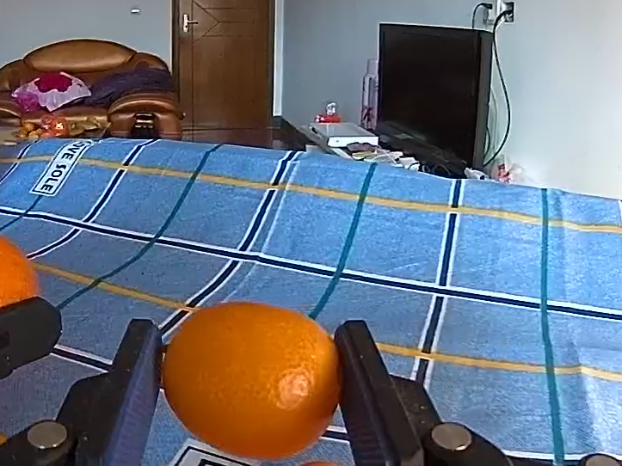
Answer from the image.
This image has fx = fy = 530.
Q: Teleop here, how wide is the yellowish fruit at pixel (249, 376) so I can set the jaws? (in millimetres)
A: about 38 millimetres
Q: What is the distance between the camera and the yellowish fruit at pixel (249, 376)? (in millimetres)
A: about 99 millimetres
